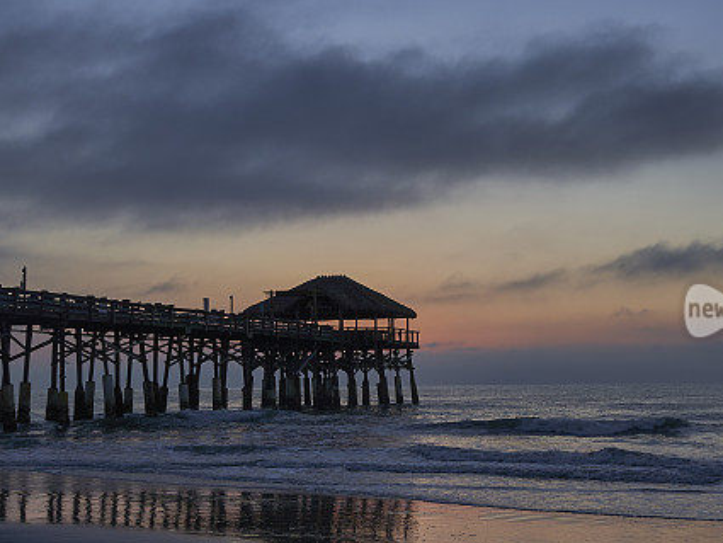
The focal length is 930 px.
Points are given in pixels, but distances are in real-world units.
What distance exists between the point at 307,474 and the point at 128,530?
8301 mm

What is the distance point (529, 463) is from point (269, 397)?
32098 millimetres

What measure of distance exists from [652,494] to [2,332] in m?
25.3

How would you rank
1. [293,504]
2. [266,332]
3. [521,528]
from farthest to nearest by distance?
1. [266,332]
2. [293,504]
3. [521,528]

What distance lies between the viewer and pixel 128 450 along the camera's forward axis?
24958 mm

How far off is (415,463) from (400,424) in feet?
69.0

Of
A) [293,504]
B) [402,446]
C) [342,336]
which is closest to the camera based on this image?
[293,504]

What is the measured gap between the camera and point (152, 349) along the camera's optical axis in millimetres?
42348

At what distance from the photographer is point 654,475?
1813 centimetres

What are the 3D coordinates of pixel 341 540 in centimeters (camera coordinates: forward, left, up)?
(1009, 22, -296)

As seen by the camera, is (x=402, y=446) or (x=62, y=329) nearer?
(x=402, y=446)

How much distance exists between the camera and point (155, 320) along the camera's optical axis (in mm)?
39766

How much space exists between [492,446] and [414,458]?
6584 mm

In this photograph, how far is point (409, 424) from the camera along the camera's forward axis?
137 feet

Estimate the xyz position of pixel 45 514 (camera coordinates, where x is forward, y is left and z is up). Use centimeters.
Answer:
(1217, 416, -321)

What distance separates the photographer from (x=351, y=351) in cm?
5768

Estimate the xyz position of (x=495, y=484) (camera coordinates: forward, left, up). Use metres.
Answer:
(16.62, -2.44, -3.86)

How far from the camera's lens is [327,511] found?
1286 cm

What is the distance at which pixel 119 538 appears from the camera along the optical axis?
9906mm

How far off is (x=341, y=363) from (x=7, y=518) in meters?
46.2

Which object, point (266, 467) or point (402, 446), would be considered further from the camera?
point (402, 446)

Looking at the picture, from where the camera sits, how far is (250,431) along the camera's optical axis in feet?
110

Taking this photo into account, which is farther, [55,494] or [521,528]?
[55,494]
